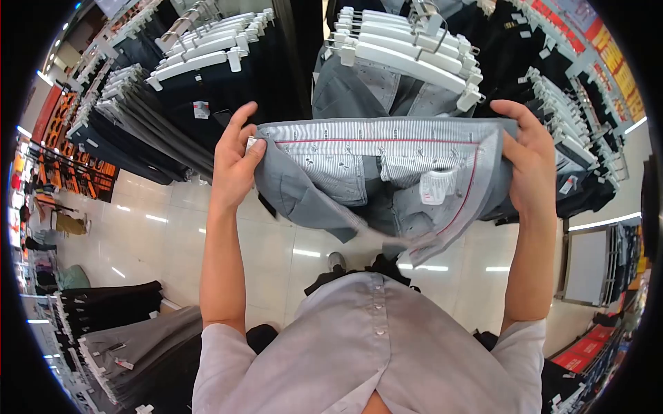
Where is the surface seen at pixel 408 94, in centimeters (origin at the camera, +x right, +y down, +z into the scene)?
(16.6, -24.9, 39.8)

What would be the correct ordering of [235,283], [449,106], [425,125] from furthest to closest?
[449,106], [235,283], [425,125]

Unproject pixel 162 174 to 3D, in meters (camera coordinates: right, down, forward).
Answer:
(-1.318, -0.256, 1.241)

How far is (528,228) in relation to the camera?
164mm

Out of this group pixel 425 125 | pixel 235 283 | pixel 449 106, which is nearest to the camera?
pixel 425 125

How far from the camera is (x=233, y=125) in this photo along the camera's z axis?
225 millimetres

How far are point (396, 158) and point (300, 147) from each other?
0.115m

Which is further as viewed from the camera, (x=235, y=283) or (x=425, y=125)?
(x=235, y=283)

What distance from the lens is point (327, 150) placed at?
244mm

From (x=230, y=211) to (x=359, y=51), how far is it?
317 millimetres

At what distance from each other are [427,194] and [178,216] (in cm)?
187.1

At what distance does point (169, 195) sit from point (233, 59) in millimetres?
1714

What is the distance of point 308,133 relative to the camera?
0.243m

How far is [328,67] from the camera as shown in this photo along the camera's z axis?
367mm

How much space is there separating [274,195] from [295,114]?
1.870ft

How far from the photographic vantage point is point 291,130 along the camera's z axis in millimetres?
247

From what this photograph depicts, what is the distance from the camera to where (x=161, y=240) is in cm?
156.2

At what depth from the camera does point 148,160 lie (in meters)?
0.980

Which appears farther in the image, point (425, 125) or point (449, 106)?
point (449, 106)

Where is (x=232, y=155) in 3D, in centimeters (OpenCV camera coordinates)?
(-12.4, -6.5, 23.7)

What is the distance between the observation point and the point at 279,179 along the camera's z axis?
29.0cm

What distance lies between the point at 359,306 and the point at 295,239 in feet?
3.721
